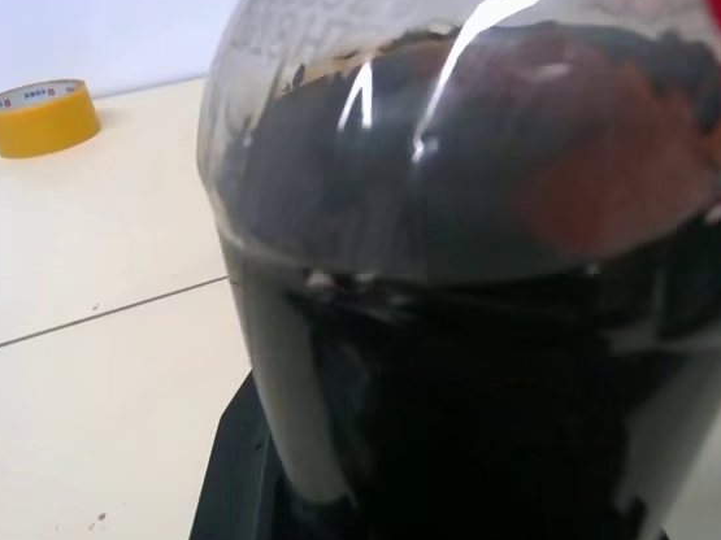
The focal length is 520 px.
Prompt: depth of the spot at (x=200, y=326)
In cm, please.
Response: 20.6 cm

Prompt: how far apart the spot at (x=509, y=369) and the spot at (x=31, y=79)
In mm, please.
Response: 556 mm

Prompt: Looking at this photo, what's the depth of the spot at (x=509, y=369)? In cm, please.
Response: 9.3 cm

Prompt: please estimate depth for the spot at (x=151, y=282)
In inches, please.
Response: 9.2 in

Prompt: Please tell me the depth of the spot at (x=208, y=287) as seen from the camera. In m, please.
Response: 0.226 m

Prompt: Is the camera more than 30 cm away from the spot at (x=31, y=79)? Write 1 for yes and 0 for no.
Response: 1

